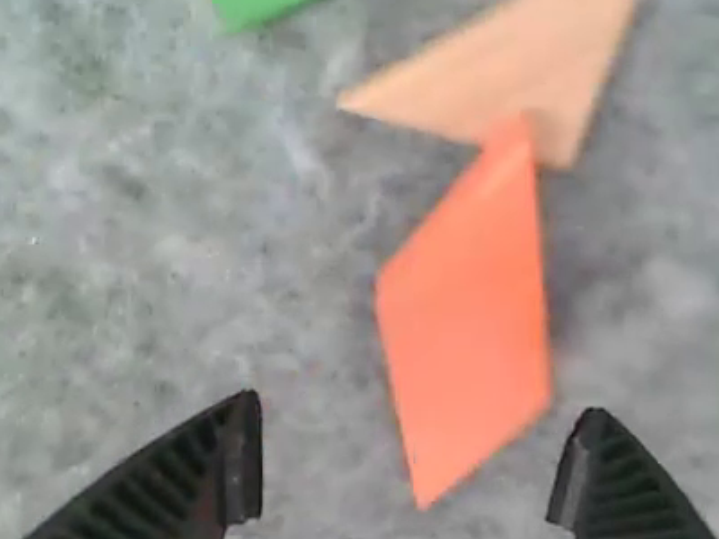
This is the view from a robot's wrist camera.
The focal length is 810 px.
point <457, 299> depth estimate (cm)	13.7
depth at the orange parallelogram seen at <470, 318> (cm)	13.9
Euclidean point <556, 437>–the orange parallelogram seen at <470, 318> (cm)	3.6
